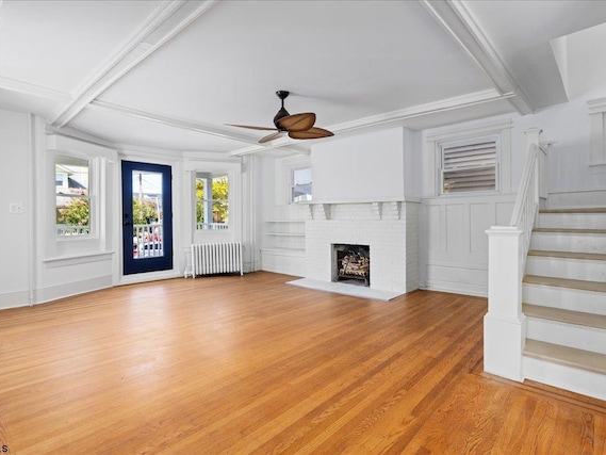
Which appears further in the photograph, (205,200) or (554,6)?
(205,200)

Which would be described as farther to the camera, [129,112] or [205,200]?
[205,200]

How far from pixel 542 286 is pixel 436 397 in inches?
53.3

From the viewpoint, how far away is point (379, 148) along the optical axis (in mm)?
5393

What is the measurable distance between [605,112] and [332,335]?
13.6 ft

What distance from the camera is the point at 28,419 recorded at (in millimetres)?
1947

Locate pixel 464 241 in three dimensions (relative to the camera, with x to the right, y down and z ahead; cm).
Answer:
(238, 20, 503)

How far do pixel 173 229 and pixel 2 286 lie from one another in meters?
2.90

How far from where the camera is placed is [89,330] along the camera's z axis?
11.5 ft

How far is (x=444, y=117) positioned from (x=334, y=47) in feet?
8.06

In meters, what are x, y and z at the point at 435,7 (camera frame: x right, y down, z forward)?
(0.87, -1.45, 2.25)

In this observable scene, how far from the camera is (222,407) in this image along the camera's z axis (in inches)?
81.7

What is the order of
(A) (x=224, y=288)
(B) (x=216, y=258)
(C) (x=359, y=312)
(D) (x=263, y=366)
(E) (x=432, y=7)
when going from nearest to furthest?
(E) (x=432, y=7)
(D) (x=263, y=366)
(C) (x=359, y=312)
(A) (x=224, y=288)
(B) (x=216, y=258)

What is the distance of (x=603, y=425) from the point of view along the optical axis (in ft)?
6.19

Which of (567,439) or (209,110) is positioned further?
(209,110)

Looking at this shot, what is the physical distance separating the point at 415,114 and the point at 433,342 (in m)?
2.93

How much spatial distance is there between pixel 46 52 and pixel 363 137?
417 centimetres

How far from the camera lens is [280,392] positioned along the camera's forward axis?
2.25 metres

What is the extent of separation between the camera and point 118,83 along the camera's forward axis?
360cm

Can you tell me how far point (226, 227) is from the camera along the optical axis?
24.4ft

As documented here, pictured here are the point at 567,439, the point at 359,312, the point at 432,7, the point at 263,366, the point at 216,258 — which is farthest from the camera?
the point at 216,258

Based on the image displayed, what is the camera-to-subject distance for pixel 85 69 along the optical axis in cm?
325

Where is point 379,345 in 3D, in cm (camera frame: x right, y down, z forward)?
(69, 106, 305)
